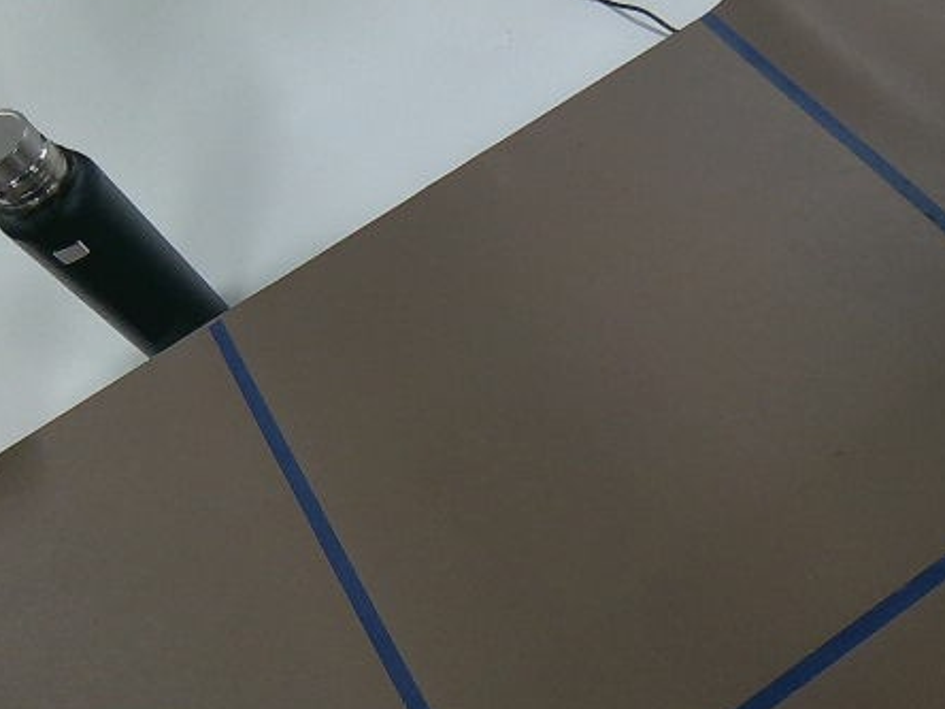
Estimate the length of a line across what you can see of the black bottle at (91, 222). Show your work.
True size ≈ 6.6 cm
Endpoints: (44, 266), (122, 194)
Size in pixels = √((122 - 44)² + (266 - 194)²) = 106 px
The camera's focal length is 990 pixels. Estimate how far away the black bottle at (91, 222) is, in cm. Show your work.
Distance = focal length · true size / size in pixels = 990 · 6.6 / 106 = 61.6 cm
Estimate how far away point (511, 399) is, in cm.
58.3
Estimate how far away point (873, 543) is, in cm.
50.7
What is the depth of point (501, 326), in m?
0.608
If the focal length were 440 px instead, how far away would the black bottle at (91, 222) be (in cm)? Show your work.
Distance = focal length · true size / size in pixels = 440 · 6.6 / 106 = 27.4 cm
